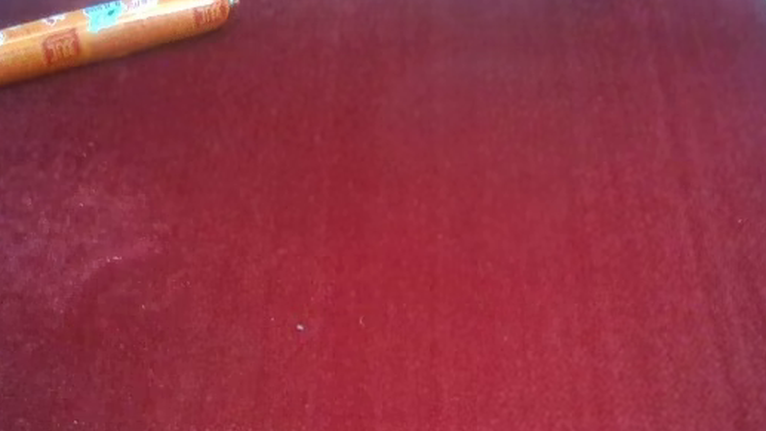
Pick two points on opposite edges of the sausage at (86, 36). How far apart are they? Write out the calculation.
Actual span: about 3.0 cm
Edges: (80, 9), (92, 60)
Span in pixels = sqrt((92 - 80)^2 + (60 - 9)^2) = 52 px
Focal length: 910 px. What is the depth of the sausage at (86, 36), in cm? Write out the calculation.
Depth = focal length * actual span / span in pixels = 910 * 3.0 / 52 = 52.5 cm
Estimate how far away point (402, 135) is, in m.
0.528
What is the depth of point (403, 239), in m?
0.482
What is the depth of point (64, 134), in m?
0.521
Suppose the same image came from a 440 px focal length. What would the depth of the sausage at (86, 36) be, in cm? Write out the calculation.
Depth = focal length * actual span / span in pixels = 440 * 3.0 / 52 = 25.4 cm
